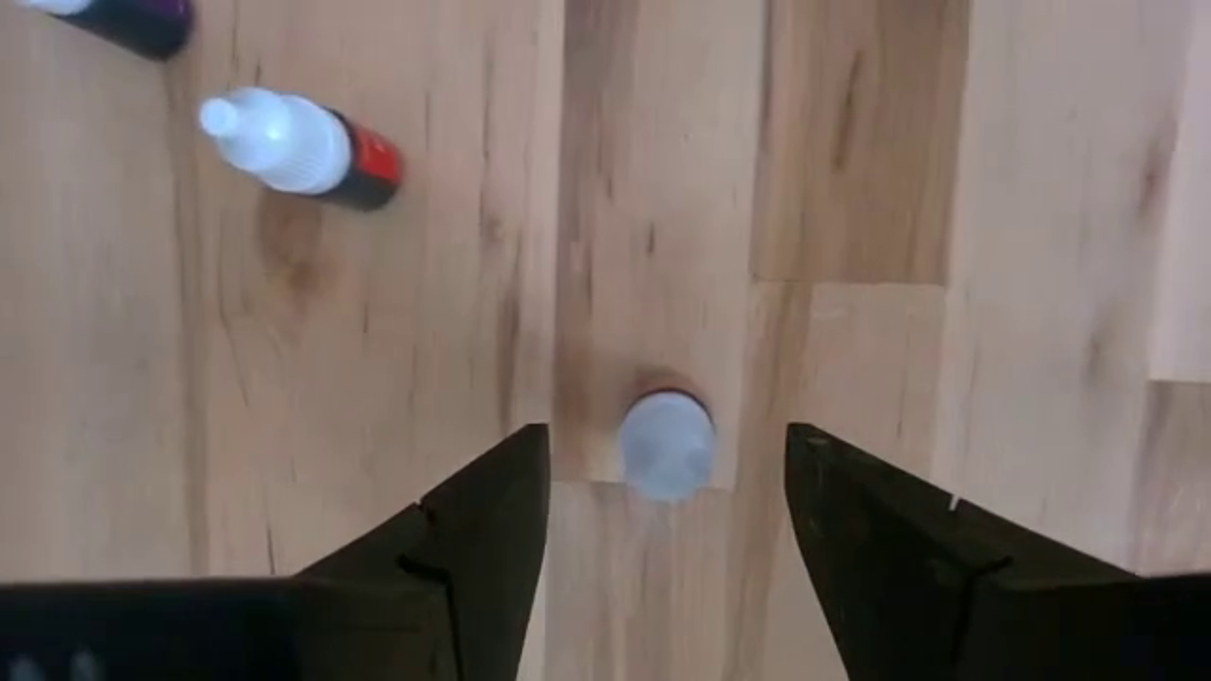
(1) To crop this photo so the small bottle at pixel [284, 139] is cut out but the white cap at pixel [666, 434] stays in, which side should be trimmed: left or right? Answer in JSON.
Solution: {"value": "left"}
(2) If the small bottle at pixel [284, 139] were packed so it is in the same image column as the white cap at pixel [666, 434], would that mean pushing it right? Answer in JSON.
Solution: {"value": "yes"}
